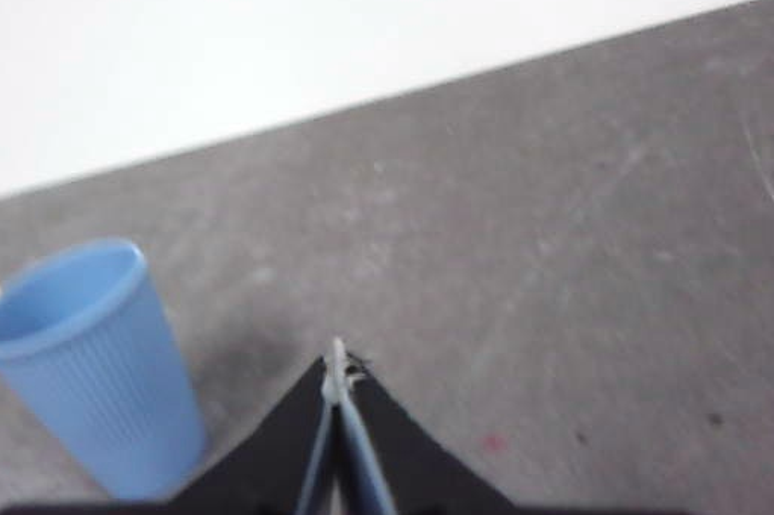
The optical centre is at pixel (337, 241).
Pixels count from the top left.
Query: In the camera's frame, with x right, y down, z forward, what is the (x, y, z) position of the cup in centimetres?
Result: [-10.6, 3.7, 27.7]
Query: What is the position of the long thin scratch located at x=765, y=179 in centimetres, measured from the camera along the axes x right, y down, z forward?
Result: [25.4, -3.7, 40.8]
